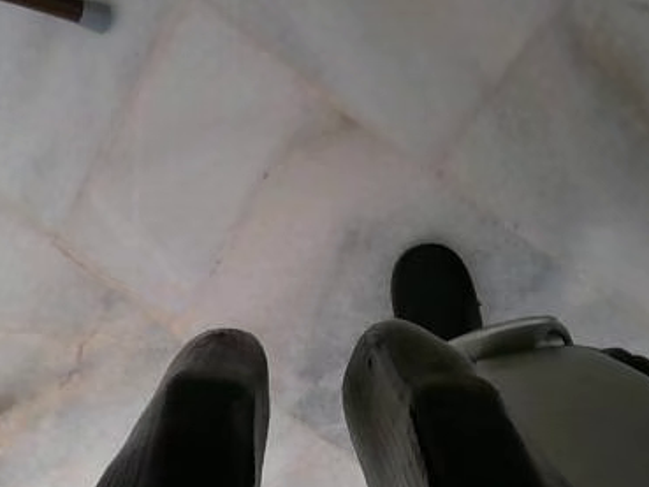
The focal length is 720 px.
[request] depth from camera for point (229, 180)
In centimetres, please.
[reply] About 67.1 cm.
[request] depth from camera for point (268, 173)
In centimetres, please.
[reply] About 66.9 cm.
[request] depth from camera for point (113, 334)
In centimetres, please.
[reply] About 67.8 cm.
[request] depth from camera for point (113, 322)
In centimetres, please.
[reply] About 67.9 cm.
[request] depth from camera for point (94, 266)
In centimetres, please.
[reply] About 68.0 cm.
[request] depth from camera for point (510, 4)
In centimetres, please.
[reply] About 66.5 cm.
